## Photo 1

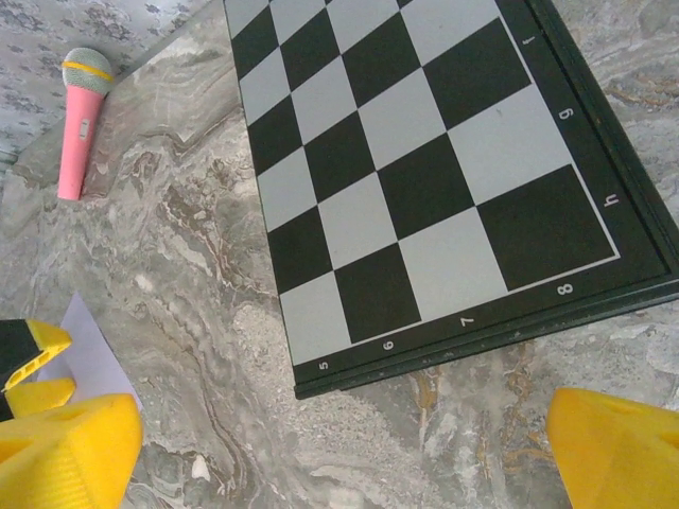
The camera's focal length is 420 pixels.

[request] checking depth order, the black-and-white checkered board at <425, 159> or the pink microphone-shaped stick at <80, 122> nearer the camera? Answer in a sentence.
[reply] Between the black-and-white checkered board at <425, 159> and the pink microphone-shaped stick at <80, 122>, the one that comes first in depth is the black-and-white checkered board.
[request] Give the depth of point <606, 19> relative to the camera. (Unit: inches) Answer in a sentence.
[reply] Seen from the camera, point <606, 19> lies at a depth of 7.8 inches.
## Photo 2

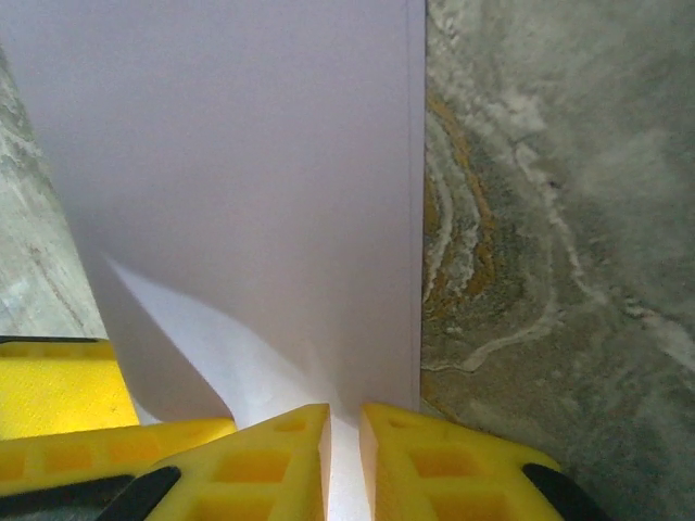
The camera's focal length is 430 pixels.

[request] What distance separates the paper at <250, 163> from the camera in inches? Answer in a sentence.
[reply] Looking through the camera, the paper at <250, 163> is about 3.2 inches away.
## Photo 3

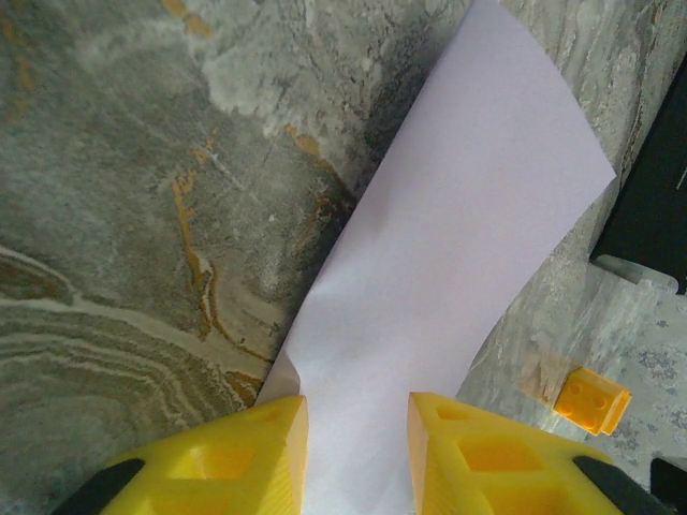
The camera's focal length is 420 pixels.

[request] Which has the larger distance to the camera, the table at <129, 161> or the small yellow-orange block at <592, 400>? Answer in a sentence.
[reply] Of the table at <129, 161> and the small yellow-orange block at <592, 400>, the one sitting further away is the small yellow-orange block.
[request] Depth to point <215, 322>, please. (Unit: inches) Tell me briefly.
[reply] Point <215, 322> sits 2.7 inches from the camera.
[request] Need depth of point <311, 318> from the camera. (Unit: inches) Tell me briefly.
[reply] The picture puts point <311, 318> at a depth of 3.3 inches.
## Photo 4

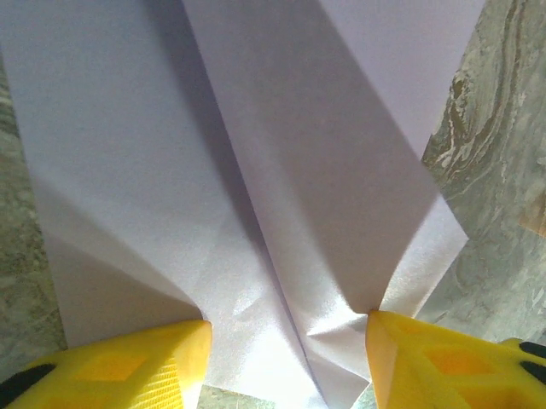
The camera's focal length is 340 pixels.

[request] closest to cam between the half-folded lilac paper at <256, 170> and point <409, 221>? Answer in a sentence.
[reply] Between point <409, 221> and the half-folded lilac paper at <256, 170>, the nearer to the camera turns out to be the half-folded lilac paper at <256, 170>.
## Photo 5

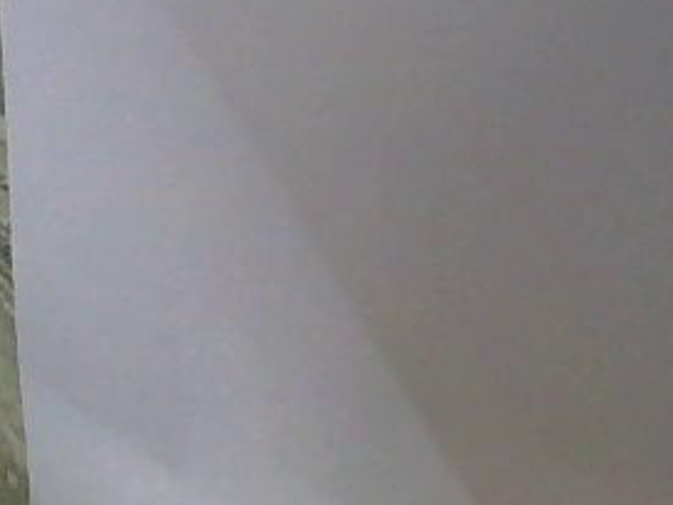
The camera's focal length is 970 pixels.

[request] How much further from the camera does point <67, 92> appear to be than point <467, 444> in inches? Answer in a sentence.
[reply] The front-to-back separation from point <467, 444> back to point <67, 92> is 0.9 inches.
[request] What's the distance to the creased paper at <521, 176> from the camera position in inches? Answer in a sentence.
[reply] In this image, the depth of the creased paper at <521, 176> is roughly 3.3 inches.
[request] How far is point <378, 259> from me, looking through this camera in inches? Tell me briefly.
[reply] Point <378, 259> lies at roughly 3.7 inches from the camera.
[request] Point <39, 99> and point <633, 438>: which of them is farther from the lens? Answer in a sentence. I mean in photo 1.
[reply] Of point <39, 99> and point <633, 438>, the camera is farther from point <39, 99>.
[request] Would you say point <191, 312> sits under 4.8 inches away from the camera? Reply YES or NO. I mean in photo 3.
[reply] YES.
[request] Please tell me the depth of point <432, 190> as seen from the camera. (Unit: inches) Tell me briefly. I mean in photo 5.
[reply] Point <432, 190> appears at a camera distance of 3.5 inches.
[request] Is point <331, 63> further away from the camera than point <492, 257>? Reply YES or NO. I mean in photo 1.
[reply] YES.
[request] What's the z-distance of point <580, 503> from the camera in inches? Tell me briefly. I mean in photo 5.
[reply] The distance between the lens and point <580, 503> is 3.4 inches.
